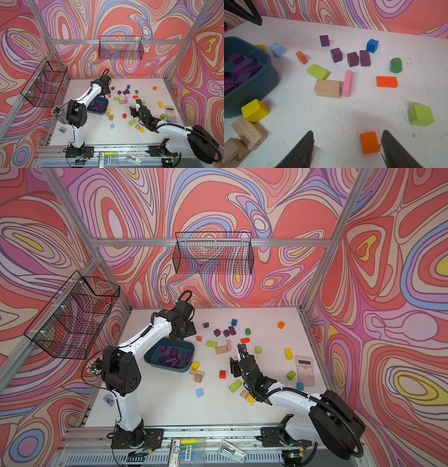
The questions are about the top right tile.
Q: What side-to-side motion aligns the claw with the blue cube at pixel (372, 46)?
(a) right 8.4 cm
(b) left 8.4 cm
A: a
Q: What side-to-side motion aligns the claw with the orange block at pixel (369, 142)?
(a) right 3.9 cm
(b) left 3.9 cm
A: a
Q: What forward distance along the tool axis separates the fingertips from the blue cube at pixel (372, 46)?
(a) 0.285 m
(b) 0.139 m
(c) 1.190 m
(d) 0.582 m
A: a
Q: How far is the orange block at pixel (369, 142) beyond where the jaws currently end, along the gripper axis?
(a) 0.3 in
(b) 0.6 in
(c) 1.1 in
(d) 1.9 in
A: d
